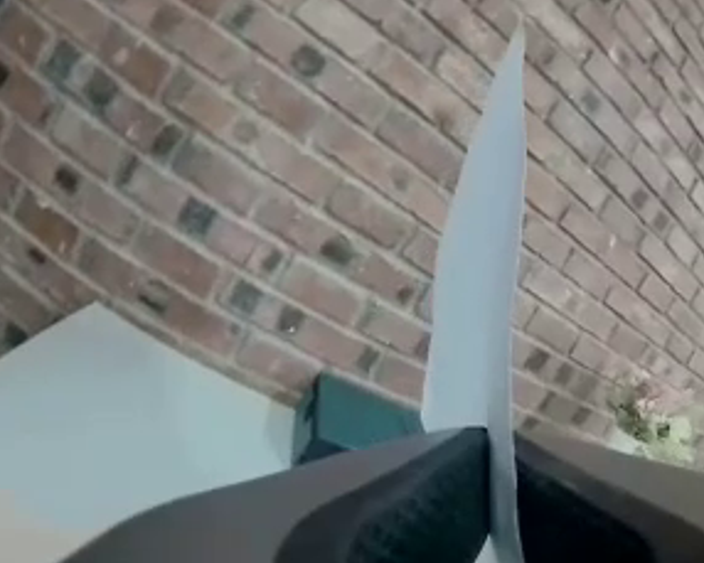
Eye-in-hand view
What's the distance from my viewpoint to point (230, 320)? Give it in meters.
0.532m

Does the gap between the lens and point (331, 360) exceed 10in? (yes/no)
yes

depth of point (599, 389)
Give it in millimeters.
629mm

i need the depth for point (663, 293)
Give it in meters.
0.590m

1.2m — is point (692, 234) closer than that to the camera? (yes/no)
yes

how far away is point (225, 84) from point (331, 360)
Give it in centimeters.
39.5cm

